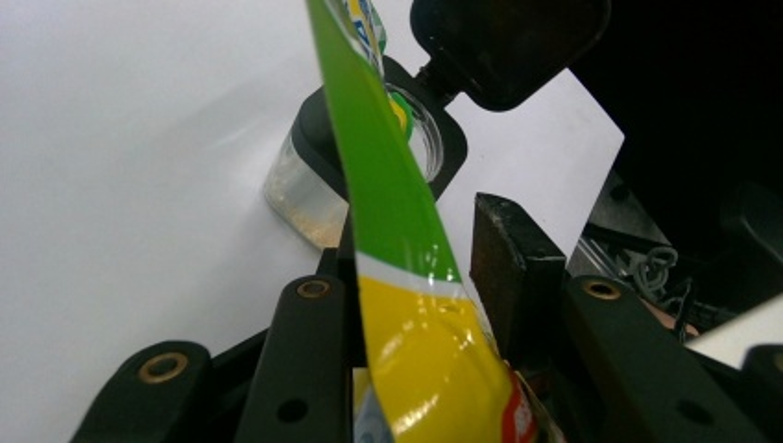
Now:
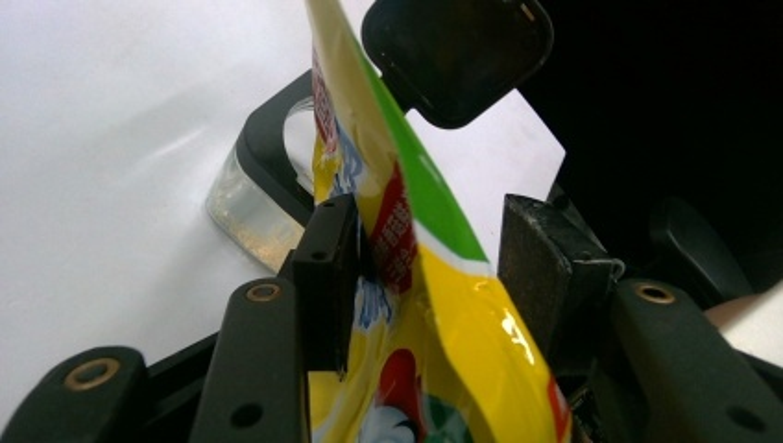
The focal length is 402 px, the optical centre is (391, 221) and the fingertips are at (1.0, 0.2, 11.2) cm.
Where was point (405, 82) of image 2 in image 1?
[453, 65]
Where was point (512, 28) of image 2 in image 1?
[564, 4]
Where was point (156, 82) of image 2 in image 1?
[217, 76]
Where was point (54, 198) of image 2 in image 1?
[130, 186]
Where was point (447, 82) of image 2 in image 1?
[496, 62]
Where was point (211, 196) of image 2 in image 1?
[268, 182]
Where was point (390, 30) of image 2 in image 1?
[439, 13]
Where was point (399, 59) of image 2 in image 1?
[447, 43]
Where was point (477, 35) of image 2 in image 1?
[527, 13]
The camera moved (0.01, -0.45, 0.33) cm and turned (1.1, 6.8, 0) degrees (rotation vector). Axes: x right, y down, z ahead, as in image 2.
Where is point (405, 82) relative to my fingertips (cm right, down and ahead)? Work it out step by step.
Match in image 1: (453, 65)
Lens distortion: small
Corrected for the turn = (453, 65) rotated by (-1.1, -6.8, 0) degrees = (405, 75)
Parallax in y = 75 - 82 = -7 px, too small to triangulate
Depth ≈ 20.4 cm
Right of the camera = (x - centre x) × depth / focal length = (405 - 391) × 20.4 / 402 = 0.7 cm
Down from the camera = (y - centre y) × depth / focal length = (82 - 221) × 20.4 / 402 = -7.1 cm
Offset = (right, down, depth) - fingertips = (0.7, -7.1, 20.4) - (1.0, 0.2, 11.2) = (-0.3, -7.3, 9.2) cm
Between the fingers? no
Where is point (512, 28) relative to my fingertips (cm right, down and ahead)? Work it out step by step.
Match in image 1: (564, 4)
Lens distortion: small
Corrected for the turn = (564, 4) rotated by (-1.1, -6.8, 0) degrees = (509, 23)
Parallax in y = 23 - 28 = -5 px, too small to triangulate
Depth ≈ 17.2 cm
Right of the camera = (x - centre x) × depth / focal length = (512 - 391) × 17.2 / 402 = 5.2 cm
Down from the camera = (y - centre y) × depth / focal length = (28 - 221) × 17.2 / 402 = -8.3 cm
Offset = (right, down, depth) - fingertips = (5.2, -8.3, 17.2) - (1.0, 0.2, 11.2) = (4.2, -8.5, 6.0) cm
Between the fingers? no
